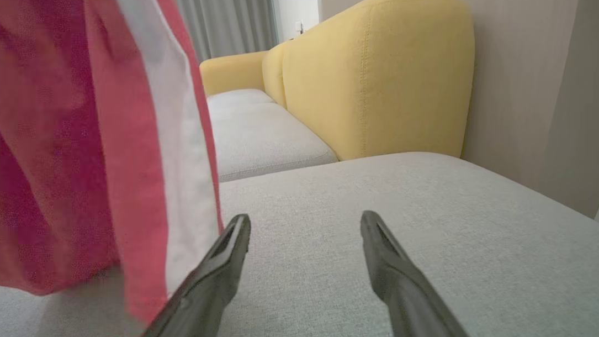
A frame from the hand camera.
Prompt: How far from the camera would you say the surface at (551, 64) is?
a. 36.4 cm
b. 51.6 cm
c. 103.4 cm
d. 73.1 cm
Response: b

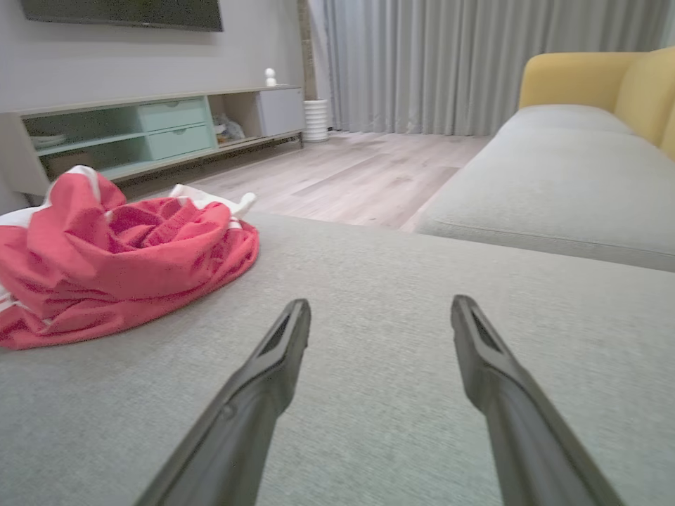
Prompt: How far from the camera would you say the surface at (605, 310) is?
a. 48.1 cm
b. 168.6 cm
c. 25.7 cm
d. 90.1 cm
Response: c

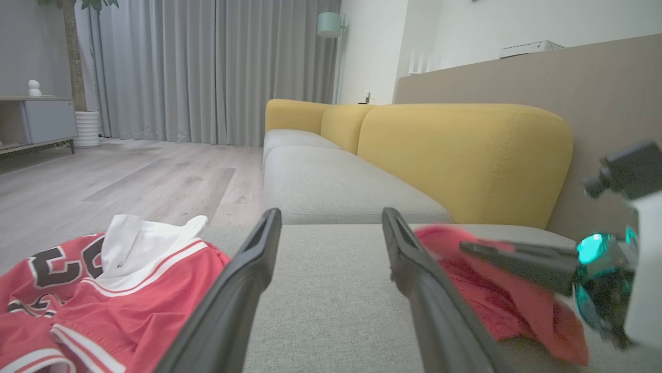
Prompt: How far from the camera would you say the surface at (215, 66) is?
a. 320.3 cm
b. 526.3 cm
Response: a

